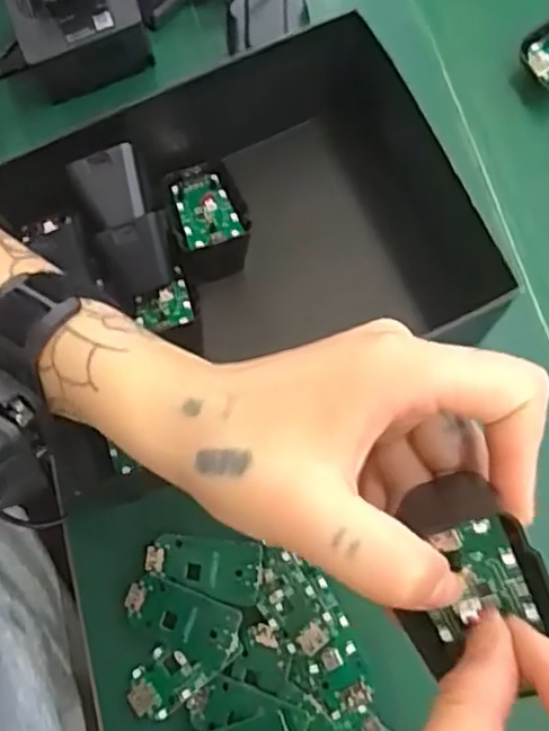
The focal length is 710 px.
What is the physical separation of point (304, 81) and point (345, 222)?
96 millimetres

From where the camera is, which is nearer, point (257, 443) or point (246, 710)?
point (257, 443)

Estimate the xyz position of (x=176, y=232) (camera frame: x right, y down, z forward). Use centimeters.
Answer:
(-5.6, -7.6, 40.1)

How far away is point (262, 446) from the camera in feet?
0.69

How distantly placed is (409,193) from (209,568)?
0.854 feet

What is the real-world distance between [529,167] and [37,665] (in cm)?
43.9

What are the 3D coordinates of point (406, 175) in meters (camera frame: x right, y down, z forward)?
(0.083, -0.121, 0.448)

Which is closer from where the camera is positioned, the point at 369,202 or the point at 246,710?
the point at 246,710

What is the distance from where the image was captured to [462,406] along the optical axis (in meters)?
0.21

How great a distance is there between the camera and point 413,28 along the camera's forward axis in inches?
19.26

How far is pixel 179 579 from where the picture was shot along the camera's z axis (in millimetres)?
389

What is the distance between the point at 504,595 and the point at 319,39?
300 millimetres

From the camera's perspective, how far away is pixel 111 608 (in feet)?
1.30

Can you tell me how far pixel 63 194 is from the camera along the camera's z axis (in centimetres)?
38.9

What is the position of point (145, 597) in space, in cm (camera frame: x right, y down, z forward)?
(-7.0, 12.7, 38.7)

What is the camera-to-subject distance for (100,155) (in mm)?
381

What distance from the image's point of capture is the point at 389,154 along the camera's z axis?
1.454 ft

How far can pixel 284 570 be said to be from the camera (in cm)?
38.3

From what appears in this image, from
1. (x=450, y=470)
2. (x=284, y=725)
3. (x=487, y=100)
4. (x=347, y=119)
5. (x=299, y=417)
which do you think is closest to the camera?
(x=299, y=417)

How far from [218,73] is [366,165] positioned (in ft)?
0.39

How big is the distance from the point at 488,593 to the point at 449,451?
0.145 ft

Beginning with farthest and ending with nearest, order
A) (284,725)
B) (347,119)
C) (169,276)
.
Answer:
1. (347,119)
2. (169,276)
3. (284,725)

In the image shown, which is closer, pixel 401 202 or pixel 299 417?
pixel 299 417
